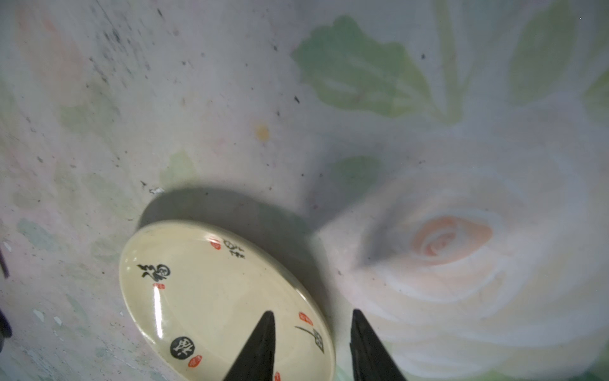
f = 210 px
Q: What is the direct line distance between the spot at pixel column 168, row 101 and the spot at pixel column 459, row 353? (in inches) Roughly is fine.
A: 8 inches
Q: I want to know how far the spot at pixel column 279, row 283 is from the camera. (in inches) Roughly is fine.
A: 5 inches
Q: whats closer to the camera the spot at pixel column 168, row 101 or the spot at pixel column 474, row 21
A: the spot at pixel column 474, row 21
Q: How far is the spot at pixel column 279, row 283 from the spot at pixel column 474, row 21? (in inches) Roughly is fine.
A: 5 inches
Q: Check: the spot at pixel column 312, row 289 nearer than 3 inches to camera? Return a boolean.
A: false
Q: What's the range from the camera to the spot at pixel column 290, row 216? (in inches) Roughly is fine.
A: 4 inches
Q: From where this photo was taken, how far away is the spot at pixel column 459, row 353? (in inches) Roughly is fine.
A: 4 inches
